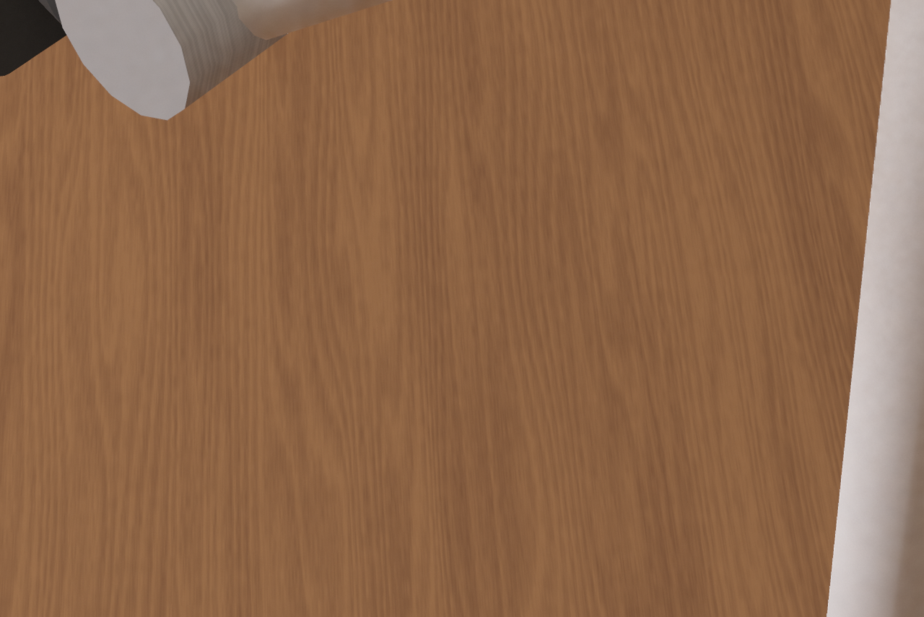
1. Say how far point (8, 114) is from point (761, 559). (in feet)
1.4 ft
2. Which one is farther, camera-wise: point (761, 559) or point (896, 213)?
point (761, 559)
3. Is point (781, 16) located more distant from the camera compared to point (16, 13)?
yes
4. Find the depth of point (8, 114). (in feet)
4.7 ft
